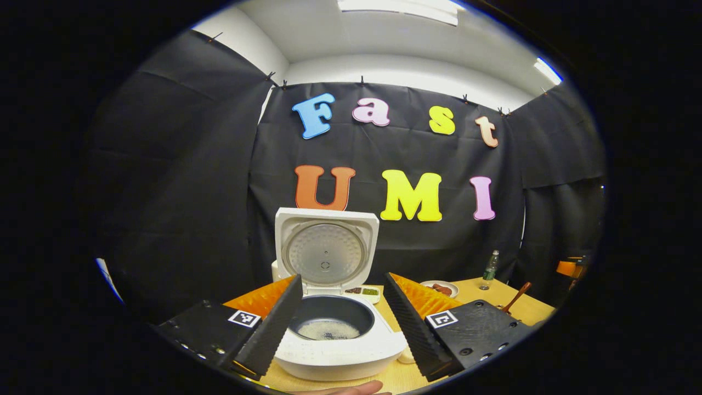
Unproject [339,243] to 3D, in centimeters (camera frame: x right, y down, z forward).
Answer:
(-2.2, 11.2, 37.4)

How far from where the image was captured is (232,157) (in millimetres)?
679

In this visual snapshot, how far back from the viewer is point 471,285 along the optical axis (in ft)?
1.921

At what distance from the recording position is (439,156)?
0.819 metres

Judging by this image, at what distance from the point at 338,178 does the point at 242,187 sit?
0.488 m

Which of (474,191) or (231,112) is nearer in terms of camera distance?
(231,112)

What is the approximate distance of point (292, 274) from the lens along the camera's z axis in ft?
1.185

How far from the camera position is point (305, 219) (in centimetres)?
34.5

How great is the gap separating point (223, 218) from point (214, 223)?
0.197 ft

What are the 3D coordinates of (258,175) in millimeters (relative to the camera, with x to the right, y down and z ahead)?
(-472, -138, 813)

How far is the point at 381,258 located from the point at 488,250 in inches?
25.32

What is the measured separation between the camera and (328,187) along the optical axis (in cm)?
83.6

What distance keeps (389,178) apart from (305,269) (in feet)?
2.046

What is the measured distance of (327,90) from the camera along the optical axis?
2.883ft

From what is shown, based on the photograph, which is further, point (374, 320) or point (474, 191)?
point (474, 191)

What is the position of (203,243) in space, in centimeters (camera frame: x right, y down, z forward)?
(-62.2, 21.2, 52.3)

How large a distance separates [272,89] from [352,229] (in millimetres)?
1149

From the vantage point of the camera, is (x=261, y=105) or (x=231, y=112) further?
(x=261, y=105)

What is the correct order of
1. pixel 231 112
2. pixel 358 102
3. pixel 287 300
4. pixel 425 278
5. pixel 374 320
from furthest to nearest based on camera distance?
pixel 358 102 > pixel 425 278 > pixel 231 112 > pixel 374 320 > pixel 287 300

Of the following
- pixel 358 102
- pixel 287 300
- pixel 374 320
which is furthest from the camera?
pixel 358 102

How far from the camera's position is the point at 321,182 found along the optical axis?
0.840 m

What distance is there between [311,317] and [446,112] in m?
1.243

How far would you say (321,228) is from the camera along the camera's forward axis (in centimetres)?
35.6
